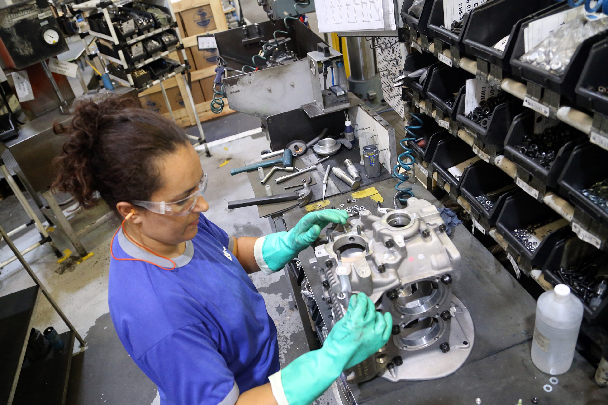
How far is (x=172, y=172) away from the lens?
0.97m

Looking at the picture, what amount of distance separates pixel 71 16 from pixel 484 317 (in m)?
3.43

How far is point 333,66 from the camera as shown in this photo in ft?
7.27

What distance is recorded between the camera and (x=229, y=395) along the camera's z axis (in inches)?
38.7

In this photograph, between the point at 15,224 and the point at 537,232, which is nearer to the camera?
the point at 537,232

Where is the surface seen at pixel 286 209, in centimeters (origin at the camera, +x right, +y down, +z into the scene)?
(-8, 3, 192)

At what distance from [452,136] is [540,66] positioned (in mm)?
791

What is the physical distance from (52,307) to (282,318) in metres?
1.61

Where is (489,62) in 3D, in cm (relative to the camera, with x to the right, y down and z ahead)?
(57, -43, 127)

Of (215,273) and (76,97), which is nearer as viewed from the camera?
(215,273)

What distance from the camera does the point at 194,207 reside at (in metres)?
1.05

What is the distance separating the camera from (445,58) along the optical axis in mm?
1542

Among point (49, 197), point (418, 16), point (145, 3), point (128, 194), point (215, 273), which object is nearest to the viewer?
point (128, 194)

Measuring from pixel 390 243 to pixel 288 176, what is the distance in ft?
3.63

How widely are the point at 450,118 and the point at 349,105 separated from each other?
0.69 meters

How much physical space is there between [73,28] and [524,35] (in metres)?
3.15

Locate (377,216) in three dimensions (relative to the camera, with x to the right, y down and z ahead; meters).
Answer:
(0.25, 0.05, 1.38)

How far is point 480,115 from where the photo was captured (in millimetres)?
1456

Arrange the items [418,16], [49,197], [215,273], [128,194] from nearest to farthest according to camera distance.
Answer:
1. [128,194]
2. [215,273]
3. [418,16]
4. [49,197]

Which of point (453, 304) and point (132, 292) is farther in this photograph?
point (453, 304)

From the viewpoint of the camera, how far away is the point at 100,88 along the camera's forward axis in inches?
136

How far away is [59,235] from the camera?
343 centimetres

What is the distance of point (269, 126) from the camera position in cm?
229
